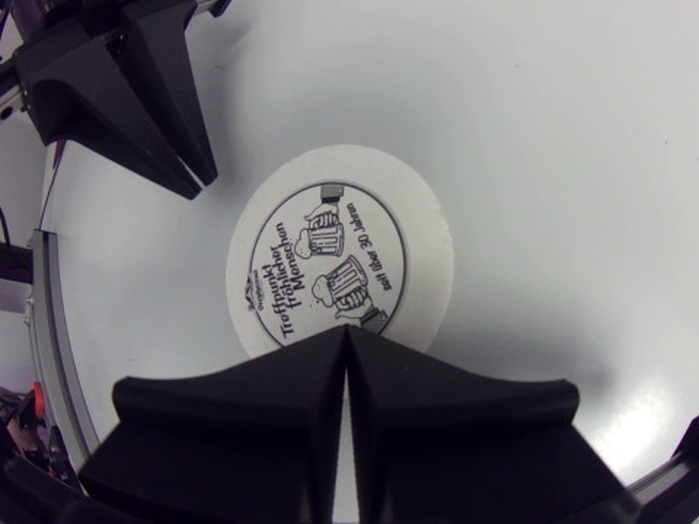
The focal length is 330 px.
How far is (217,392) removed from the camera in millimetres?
54

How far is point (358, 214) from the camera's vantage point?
120mm

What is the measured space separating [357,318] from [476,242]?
4.8 cm

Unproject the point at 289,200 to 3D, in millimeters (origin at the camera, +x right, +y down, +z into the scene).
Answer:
(-25, -26, 136)

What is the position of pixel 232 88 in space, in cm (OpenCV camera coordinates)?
(-7.1, -10.4, 17.1)

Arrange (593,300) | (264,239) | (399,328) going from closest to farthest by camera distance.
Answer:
(593,300)
(399,328)
(264,239)

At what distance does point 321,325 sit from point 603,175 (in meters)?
0.114

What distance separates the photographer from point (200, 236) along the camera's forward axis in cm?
16.1

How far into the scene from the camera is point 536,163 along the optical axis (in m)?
0.094

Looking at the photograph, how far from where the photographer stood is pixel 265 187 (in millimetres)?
143

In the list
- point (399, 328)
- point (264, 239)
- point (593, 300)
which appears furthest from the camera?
point (264, 239)

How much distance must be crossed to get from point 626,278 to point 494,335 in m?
0.048

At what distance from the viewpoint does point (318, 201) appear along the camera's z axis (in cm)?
12.9

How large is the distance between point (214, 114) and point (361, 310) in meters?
0.148

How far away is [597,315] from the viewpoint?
8.0 cm

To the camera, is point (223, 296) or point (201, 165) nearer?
point (201, 165)

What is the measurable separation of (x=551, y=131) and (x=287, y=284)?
114 mm

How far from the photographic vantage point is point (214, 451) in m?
0.045

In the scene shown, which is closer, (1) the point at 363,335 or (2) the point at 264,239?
(1) the point at 363,335

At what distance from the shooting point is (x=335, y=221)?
0.124m

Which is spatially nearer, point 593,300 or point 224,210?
point 593,300

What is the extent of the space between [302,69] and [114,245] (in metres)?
0.195

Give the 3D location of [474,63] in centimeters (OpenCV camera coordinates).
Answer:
(4.9, -7.8, 10.8)
